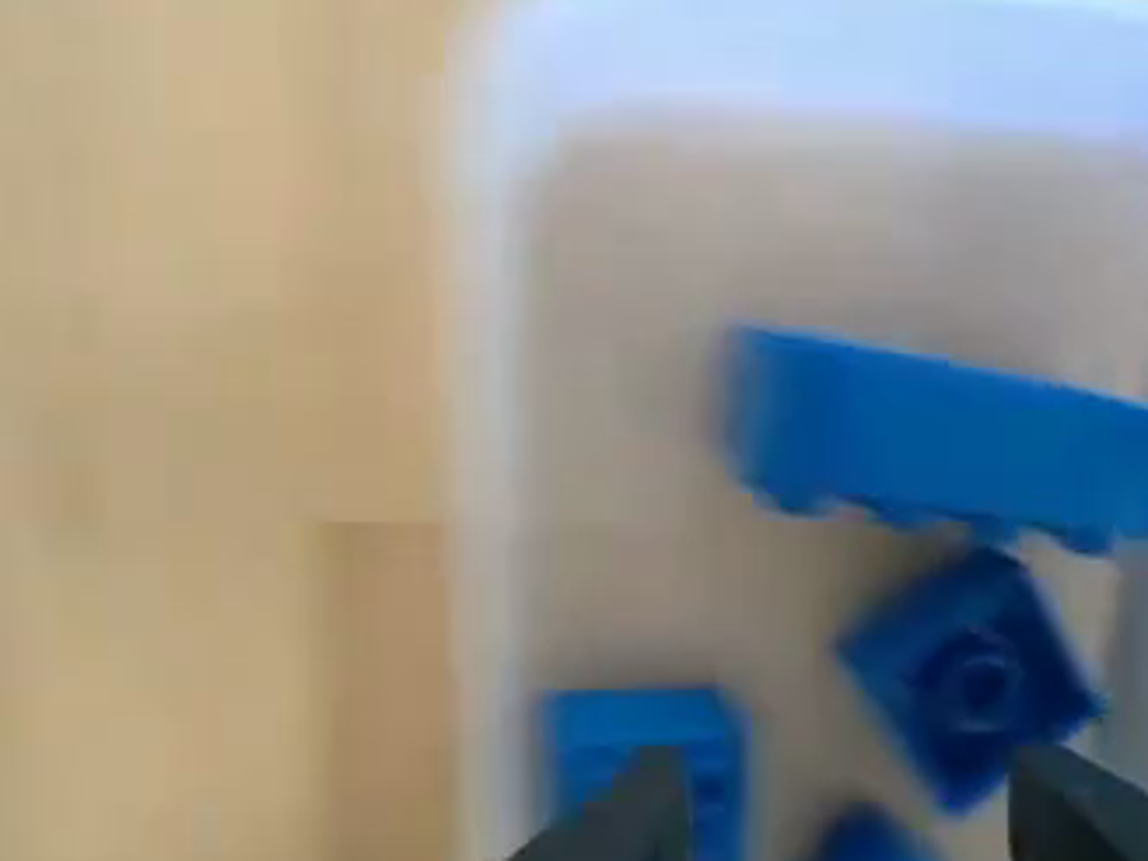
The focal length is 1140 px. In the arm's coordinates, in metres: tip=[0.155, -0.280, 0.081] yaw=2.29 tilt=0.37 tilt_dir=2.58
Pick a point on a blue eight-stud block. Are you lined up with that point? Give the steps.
Blue eight-stud block: at (603, 719)
Going straight down, the gripper lands at: (615, 598)
Gap right in the image: about -0.005 m
Gap up in the image: about -0.017 m
Image right, in the arm's axes = (cos(yaw), sin(yaw)) = (cos(2.29), sin(2.29)) = (-0.659, 0.752)
Image up, in the arm's axes = (-sin(yaw), cos(yaw)) = (-0.752, -0.659)
Move = gap right * image right + gap up * image up = -0.005 * (-0.659, 0.752) + (-0.017) * (-0.752, -0.659) = (0.016, 0.007) m
Goal = tip + move = (0.155, -0.280) + (0.016, 0.007) = (0.171, -0.273) m
Distance to move = sqrt(0.016^2 + 0.007^2) = 0.017 m
Lined up (within 0.02 m)? 0.017 < 0.02, so yes
